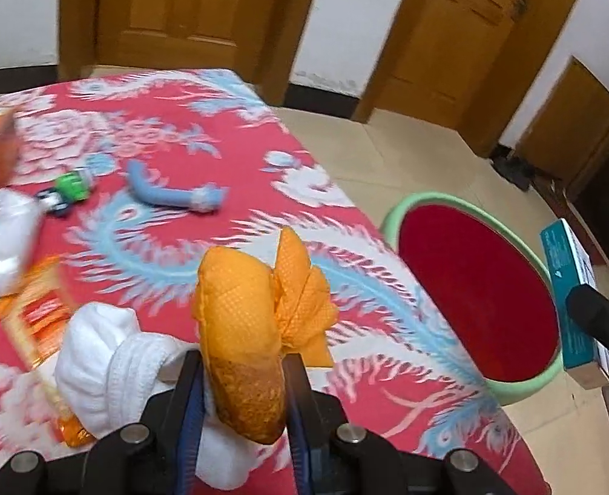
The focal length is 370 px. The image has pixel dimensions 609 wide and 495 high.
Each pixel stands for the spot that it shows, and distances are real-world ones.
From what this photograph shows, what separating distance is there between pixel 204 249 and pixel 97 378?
0.13m

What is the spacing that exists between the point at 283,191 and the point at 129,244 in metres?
0.13

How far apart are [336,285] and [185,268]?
0.10m

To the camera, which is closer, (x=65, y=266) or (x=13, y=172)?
(x=65, y=266)

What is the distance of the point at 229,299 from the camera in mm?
97

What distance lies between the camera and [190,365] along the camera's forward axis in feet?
0.33

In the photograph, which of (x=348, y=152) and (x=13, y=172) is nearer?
(x=13, y=172)

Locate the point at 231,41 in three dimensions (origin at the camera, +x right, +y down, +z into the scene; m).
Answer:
(-0.300, -0.948, 1.498)

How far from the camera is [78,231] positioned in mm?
208

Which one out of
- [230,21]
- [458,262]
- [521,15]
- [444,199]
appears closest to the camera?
[444,199]

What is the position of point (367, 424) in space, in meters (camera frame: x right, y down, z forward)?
(0.037, 0.096, 0.187)

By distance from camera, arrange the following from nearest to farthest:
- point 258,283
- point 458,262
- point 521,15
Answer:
point 258,283, point 458,262, point 521,15

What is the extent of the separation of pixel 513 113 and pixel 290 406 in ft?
7.43

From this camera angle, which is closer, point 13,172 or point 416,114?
point 13,172

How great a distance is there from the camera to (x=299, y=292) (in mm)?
125

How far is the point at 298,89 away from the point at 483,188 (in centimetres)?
104.9

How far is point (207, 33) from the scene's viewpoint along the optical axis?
4.742ft

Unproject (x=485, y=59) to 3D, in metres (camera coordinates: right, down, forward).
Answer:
(1.083, -1.084, 1.781)

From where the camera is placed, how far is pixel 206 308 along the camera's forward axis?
9.7 centimetres

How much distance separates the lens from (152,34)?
138.1 centimetres

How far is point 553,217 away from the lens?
1.96 m

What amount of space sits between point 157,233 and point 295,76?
1.45 metres

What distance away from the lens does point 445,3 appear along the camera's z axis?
148.7cm
